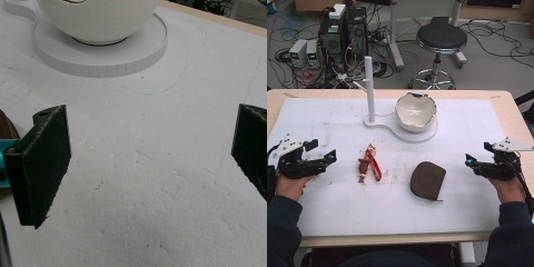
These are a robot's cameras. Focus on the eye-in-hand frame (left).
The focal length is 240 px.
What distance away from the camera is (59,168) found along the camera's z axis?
106mm

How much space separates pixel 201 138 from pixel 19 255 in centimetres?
15.9

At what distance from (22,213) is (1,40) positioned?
0.288m

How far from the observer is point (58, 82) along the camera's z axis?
0.249 m

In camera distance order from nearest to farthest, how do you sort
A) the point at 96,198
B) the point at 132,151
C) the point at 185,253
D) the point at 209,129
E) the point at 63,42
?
the point at 185,253 → the point at 96,198 → the point at 132,151 → the point at 209,129 → the point at 63,42

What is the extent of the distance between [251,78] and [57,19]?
8.48 inches

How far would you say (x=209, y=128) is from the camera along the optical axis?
21.7cm

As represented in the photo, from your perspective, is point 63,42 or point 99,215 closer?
point 99,215

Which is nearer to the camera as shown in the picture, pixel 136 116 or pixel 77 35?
pixel 136 116

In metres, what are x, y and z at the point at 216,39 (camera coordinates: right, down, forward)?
(0.110, -0.125, 0.321)

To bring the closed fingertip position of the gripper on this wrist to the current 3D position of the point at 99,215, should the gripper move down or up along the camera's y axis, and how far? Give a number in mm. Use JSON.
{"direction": "down", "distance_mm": 48}

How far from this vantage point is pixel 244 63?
0.941ft

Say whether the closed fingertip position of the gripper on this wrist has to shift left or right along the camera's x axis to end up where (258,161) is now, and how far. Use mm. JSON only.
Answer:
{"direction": "right", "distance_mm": 41}

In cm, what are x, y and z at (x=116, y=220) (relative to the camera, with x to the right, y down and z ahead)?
(-1.1, 5.8, 16.0)

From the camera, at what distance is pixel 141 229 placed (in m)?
0.157

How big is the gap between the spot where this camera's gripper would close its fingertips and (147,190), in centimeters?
7.2

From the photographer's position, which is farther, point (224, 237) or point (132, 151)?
point (132, 151)

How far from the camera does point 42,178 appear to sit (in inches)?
3.44

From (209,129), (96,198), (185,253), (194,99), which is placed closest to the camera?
(185,253)

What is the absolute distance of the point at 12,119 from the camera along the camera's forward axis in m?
0.214

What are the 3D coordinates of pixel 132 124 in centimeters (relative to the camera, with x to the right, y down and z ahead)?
(0.0, -0.8, 21.6)

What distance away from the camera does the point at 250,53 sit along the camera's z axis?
0.302 metres

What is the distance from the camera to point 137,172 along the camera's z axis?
0.184 meters

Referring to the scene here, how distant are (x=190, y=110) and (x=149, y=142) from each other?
0.189ft

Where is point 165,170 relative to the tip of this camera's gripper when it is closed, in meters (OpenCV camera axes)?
(0.016, 0.022, 0.074)

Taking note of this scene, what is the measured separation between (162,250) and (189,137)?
9.7cm

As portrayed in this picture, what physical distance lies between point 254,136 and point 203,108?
0.459 feet
